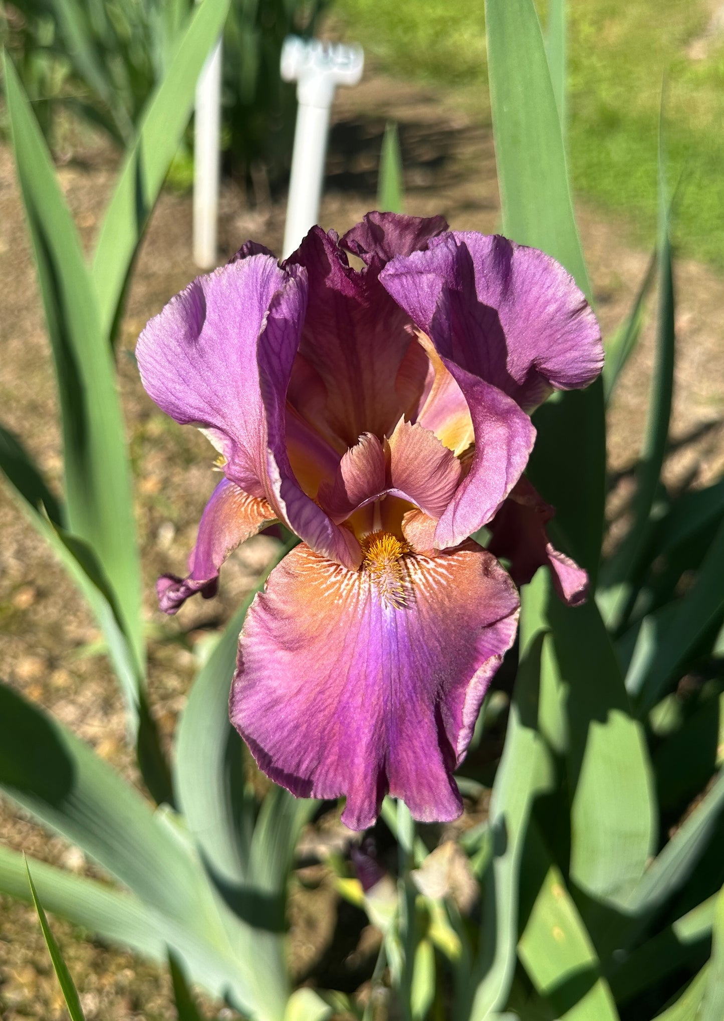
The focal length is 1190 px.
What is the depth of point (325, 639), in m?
0.299
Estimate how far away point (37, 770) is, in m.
0.374
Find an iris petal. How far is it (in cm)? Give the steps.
Pixel: (371, 678)
Edges: (255, 755), (512, 584)
Size in the image = √((512 - 255)² + (755 - 584)²) = 309 px
Actual size ≈ 7.6 cm
Distance = focal length × actual size / size in the image = 1190 × 7.6 / 309 = 29.3 cm
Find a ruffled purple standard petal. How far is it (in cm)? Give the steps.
Pixel: (240, 380)
Edges: (203, 279), (346, 563)
Size in the image = √((346 - 203)² + (563 - 279)²) = 318 px
Actual size ≈ 7.9 cm
Distance = focal length × actual size / size in the image = 1190 × 7.9 / 318 = 29.6 cm
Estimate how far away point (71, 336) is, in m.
0.394
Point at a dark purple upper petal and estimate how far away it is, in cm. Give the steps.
Pixel: (500, 314)
Edges: (396, 259), (599, 371)
Size in the image = √((599 - 396)² + (371 - 259)²) = 232 px
Actual size ≈ 5.6 cm
Distance = focal length × actual size / size in the image = 1190 × 5.6 / 232 = 28.7 cm
